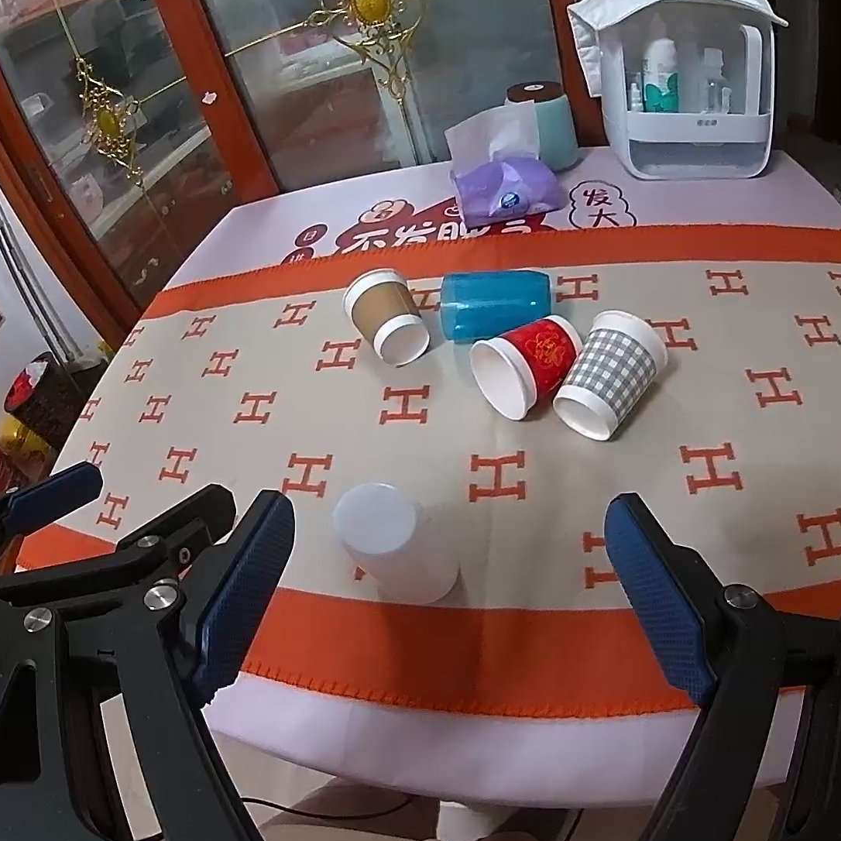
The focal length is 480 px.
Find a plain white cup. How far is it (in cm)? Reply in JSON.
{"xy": [387, 533], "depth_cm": 27.7}
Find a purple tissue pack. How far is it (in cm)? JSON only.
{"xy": [507, 188], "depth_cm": 62.4}
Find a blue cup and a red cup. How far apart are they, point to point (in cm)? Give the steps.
Blue cup: at (486, 303), depth ≈ 46.3 cm
Red cup: at (520, 366), depth ≈ 38.3 cm
Gap across the image ≈ 6.7 cm
Depth gap = 46.3 - 38.3 = 8.0 cm
Total distance = √(gap across the image² + depth gap²) = √(6.7² + 8.0²) = 10.4 cm
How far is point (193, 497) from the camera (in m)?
0.151
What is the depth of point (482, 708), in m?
0.271
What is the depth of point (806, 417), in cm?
34.9
